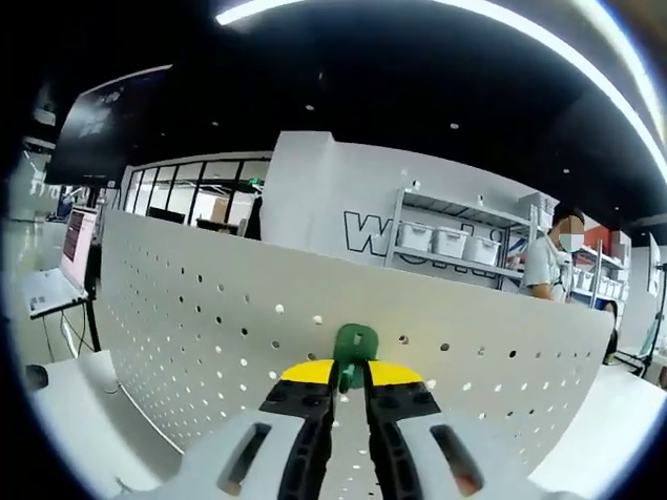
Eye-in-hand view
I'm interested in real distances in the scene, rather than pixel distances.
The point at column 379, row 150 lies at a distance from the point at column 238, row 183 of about 2.56 metres.
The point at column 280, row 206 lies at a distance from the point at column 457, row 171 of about 2.28 metres.
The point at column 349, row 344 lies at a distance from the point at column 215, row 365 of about 0.12 metres.
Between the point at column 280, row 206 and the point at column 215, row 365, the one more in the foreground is the point at column 215, row 365.
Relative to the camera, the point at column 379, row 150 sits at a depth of 2.63 metres.
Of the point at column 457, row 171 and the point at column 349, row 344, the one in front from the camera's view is the point at column 349, row 344.
